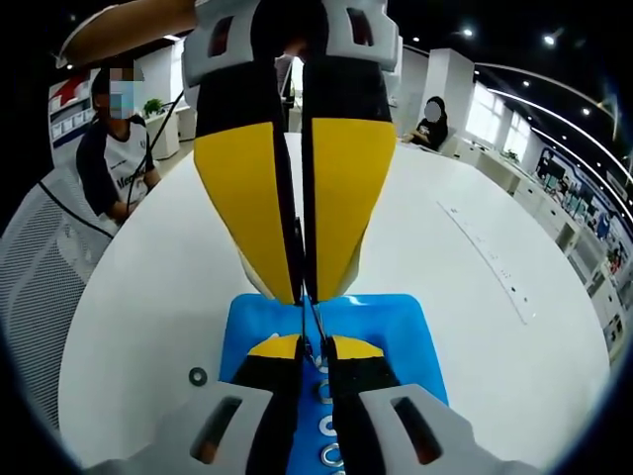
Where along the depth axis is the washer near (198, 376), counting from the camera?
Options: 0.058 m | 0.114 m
0.114 m
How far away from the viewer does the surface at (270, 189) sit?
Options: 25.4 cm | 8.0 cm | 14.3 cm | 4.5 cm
4.5 cm
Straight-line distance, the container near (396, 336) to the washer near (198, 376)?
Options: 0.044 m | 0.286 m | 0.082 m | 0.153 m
0.153 m
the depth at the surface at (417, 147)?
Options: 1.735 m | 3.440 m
1.735 m
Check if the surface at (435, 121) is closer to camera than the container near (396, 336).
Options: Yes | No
No
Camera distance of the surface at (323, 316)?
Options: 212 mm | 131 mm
131 mm
